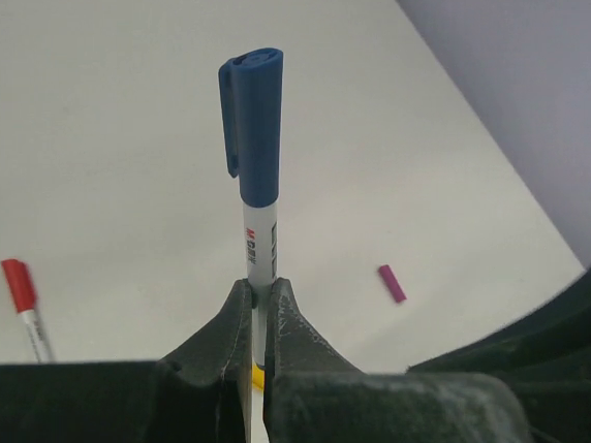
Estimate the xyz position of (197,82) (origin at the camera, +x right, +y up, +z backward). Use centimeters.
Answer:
(-10.9, 15.5, -44.4)

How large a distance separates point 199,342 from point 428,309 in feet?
1.289

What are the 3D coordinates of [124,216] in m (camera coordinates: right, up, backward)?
(-0.149, 0.005, -0.347)

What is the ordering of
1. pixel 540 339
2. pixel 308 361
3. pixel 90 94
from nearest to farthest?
pixel 308 361, pixel 540 339, pixel 90 94

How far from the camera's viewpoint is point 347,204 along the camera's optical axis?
0.455m

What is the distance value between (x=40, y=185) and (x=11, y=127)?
62 mm

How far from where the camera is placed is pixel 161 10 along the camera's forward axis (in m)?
0.469

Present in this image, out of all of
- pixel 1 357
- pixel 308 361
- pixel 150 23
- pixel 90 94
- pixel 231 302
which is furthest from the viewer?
pixel 150 23

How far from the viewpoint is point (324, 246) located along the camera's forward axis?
1.373 feet

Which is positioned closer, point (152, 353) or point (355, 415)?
point (355, 415)

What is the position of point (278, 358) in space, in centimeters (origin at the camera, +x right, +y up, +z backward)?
(-0.3, -2.7, -7.8)

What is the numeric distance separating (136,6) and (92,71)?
118 mm

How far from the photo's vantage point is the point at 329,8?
60.8 centimetres

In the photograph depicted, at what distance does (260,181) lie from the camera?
0.403ft

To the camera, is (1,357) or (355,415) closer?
(355,415)

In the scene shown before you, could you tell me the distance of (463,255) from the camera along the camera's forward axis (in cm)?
49.5

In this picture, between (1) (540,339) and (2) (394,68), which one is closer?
(1) (540,339)

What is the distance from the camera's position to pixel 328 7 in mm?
608

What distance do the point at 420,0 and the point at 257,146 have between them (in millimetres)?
740

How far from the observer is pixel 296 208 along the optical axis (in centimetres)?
42.5

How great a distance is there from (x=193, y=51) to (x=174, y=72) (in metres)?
0.045

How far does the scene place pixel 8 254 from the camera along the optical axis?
0.298 meters

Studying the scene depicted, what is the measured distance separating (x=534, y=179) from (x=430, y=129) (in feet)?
0.702
